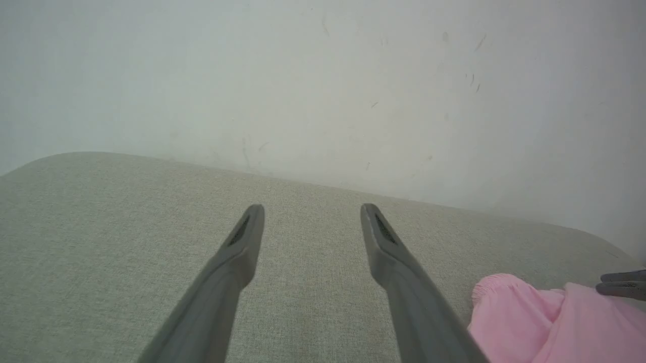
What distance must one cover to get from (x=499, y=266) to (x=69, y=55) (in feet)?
2.496

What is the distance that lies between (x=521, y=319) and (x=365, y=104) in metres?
0.383

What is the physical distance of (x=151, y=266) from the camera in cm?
21.7

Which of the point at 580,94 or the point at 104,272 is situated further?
the point at 580,94

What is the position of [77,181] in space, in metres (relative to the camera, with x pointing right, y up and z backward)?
(-0.310, -0.003, -0.308)

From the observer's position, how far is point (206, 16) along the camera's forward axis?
39.7 centimetres

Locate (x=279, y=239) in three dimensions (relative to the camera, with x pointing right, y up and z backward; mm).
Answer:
(-45, -67, -275)

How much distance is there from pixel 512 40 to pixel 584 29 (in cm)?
13.2

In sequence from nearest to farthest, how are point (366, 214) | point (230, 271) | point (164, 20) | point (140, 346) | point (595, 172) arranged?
point (230, 271), point (366, 214), point (140, 346), point (164, 20), point (595, 172)

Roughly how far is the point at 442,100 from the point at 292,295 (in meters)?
0.436

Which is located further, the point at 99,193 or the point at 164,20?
the point at 164,20

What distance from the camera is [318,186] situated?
41.1 cm

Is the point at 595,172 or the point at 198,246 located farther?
the point at 595,172

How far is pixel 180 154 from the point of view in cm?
53.0

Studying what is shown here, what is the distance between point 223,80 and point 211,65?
0.031 m

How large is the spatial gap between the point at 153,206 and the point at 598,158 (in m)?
0.859

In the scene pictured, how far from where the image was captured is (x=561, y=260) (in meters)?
0.360

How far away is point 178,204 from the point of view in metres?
0.297

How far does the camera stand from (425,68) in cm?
43.8

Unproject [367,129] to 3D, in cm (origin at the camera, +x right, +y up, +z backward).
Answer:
(9.2, 9.7, -50.0)

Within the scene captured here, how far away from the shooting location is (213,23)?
1.320ft

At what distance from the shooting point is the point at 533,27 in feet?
1.314

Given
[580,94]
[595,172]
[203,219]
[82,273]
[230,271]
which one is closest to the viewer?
[230,271]
